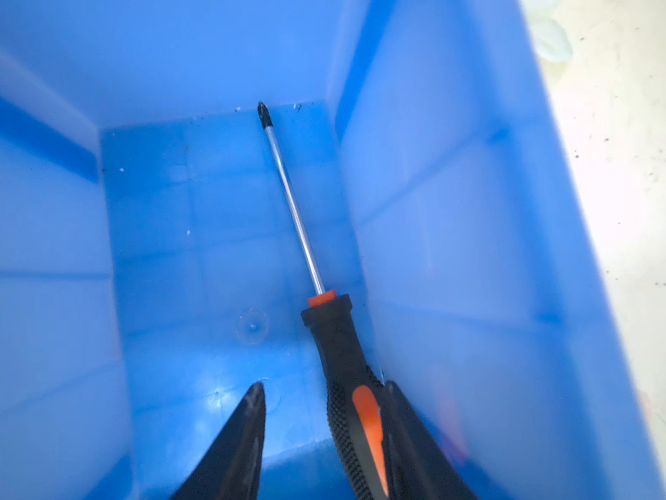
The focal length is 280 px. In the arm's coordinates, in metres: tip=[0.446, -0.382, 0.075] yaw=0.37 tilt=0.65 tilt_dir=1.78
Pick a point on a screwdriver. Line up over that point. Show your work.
Screwdriver: at (352, 382)
Spot straight below the gripper: (310, 365)
Gap right in the image ~ 0.017 m
Gap up in the image ~ -0.001 m
Image right, in the arm's axes = (cos(yaw), sin(yaw)) = (cos(0.37), sin(0.37)) = (0.932, 0.362)
Image up, in the arm's axes = (-sin(yaw), cos(yaw)) = (-0.362, 0.932)
Move = gap right * image right + gap up * image up = 0.017 * (0.932, 0.362) + (-0.001) * (-0.362, 0.932) = (0.016, 0.005) m
Target = tip + move = (0.446, -0.382) + (0.016, 0.005) = (0.462, -0.377) m
Length of the move = sqrt(0.016**2 + 0.005**2) = 0.017 m
Lined up before the move (within 0.02 m)? 0.017 < 0.02, so yes
